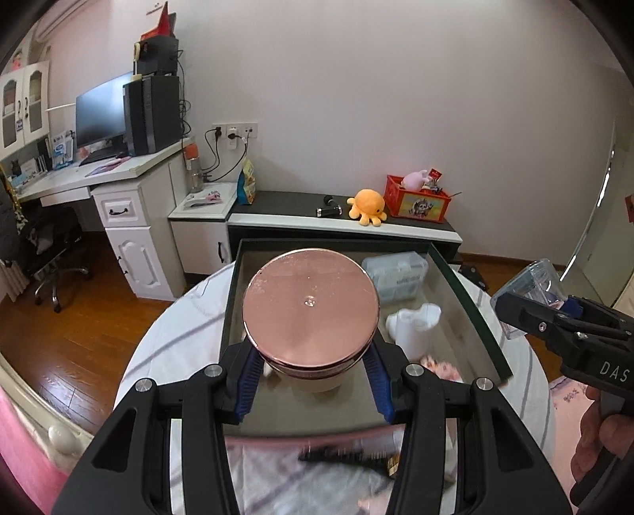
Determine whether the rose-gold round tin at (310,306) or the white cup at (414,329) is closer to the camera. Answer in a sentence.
Looking at the rose-gold round tin at (310,306) and the white cup at (414,329), what sits nearer the lens is the rose-gold round tin.
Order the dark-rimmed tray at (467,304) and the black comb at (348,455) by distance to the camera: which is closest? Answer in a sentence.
In the depth comparison of the dark-rimmed tray at (467,304) and the black comb at (348,455), the closer one is the black comb.
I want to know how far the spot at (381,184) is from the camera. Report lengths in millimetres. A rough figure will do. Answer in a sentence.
The spot at (381,184) lies at roughly 1323 millimeters from the camera.
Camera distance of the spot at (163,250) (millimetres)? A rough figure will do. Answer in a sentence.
The spot at (163,250) lies at roughly 997 millimeters from the camera.
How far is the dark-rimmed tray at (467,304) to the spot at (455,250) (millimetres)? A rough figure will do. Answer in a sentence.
The segment joining the dark-rimmed tray at (467,304) and the spot at (455,250) has a length of 1072 millimeters.
